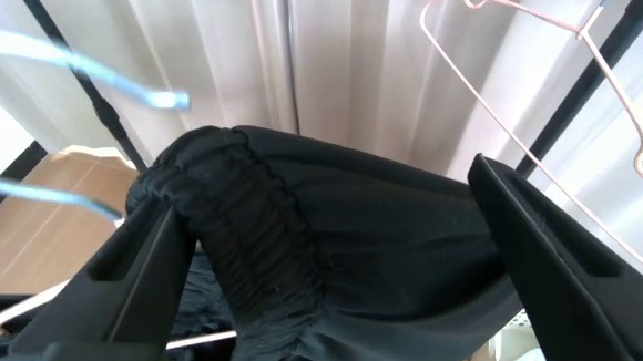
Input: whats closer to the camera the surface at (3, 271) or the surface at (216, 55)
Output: surface at (216, 55)
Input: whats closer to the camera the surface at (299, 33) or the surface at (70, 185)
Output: surface at (299, 33)
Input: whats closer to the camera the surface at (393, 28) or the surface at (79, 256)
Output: surface at (393, 28)
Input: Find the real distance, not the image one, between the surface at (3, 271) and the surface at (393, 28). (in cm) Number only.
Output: 152.7
